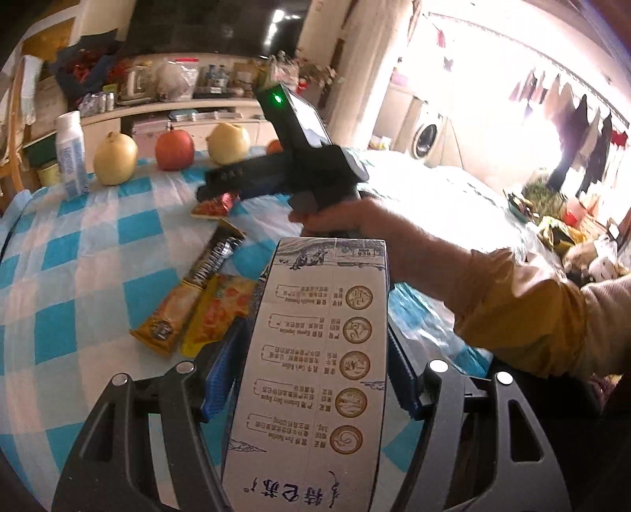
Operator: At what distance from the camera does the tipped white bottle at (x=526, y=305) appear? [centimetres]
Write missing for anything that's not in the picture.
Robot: missing
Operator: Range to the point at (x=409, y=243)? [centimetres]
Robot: Along the camera's viewing axis, the point at (x=409, y=243) is 17.5 centimetres out.
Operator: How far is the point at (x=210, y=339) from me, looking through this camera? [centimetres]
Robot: The point at (x=210, y=339) is at a depth of 14.5 centimetres.
